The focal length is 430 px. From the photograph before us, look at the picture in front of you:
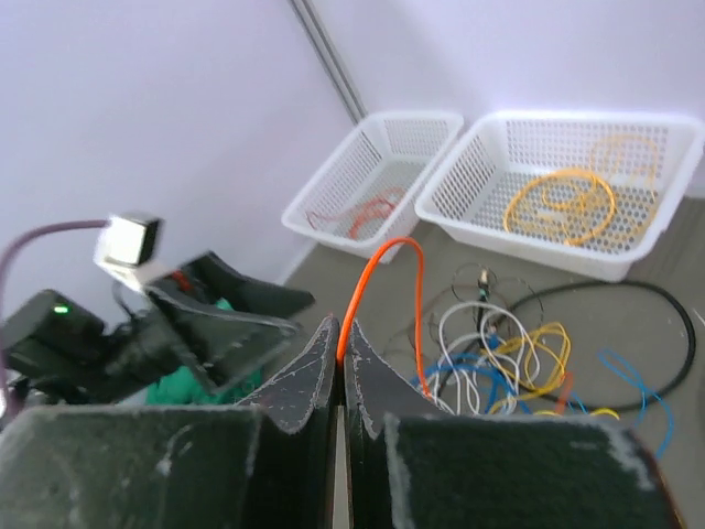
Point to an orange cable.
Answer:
[361,285]

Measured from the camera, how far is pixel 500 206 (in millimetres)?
770

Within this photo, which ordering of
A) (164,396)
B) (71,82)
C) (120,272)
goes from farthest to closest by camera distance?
(164,396)
(71,82)
(120,272)

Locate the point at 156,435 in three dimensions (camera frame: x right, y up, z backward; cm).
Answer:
(-1.5, -1.3, -3.3)

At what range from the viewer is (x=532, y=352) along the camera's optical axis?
1.922 ft

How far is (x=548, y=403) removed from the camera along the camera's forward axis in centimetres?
53.7

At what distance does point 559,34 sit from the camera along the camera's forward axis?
60.2cm

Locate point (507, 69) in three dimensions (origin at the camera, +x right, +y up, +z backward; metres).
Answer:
(0.253, 0.323, -0.699)

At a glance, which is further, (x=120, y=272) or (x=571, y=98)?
(x=571, y=98)

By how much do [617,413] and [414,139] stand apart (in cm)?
64.8

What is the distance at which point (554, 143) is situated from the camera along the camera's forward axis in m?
0.73

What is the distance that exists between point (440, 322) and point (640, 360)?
26.9 centimetres

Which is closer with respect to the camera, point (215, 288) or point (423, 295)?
point (215, 288)

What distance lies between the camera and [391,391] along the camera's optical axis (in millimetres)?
84

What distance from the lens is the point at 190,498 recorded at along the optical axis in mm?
30

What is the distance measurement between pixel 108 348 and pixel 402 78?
0.73 metres

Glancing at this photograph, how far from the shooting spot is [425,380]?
625 mm

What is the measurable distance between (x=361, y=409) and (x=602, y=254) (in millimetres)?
541
